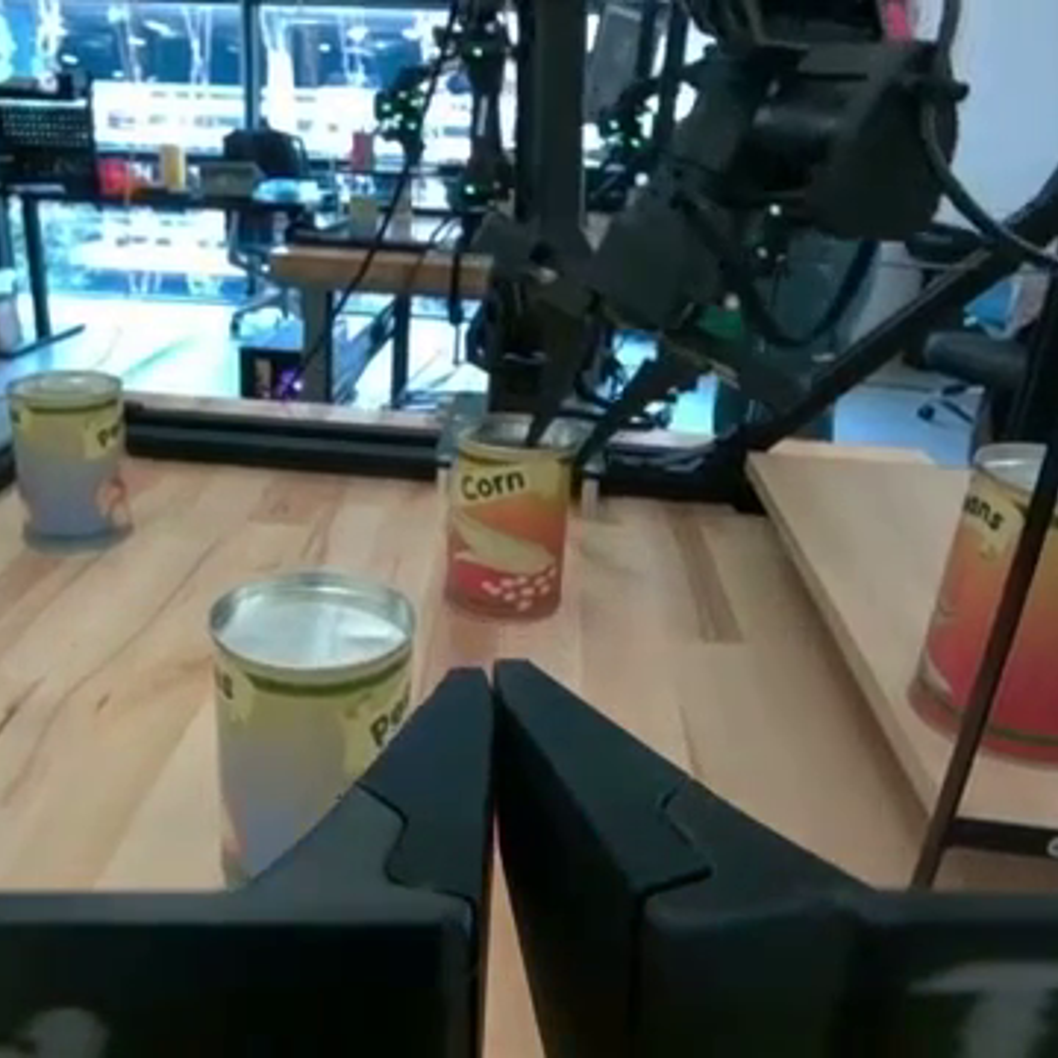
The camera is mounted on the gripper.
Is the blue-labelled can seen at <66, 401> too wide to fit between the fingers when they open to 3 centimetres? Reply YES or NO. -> YES
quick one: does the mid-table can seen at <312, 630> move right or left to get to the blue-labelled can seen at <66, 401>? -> Left
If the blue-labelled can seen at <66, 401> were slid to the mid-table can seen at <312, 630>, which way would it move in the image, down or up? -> Down
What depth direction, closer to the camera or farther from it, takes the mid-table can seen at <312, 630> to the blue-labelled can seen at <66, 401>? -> Farther
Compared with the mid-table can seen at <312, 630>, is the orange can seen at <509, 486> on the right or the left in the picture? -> Right
